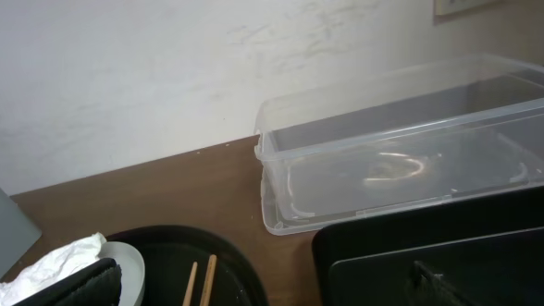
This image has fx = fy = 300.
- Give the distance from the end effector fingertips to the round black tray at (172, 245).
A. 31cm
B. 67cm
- A
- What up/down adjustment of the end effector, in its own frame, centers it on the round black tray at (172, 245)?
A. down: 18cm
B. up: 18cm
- A
